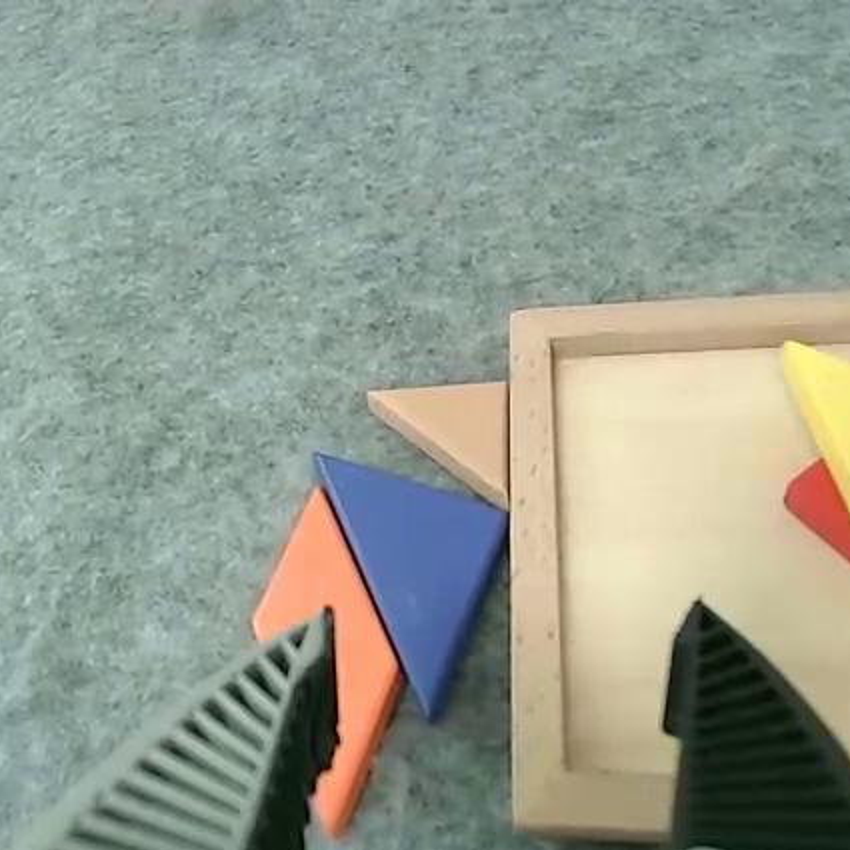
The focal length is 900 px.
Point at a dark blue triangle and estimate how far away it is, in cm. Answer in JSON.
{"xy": [425, 545], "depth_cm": 19.5}
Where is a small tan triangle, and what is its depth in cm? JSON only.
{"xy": [457, 421], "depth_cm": 20.9}
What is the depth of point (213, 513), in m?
0.21
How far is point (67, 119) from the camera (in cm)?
29.8
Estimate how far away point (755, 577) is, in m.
0.18
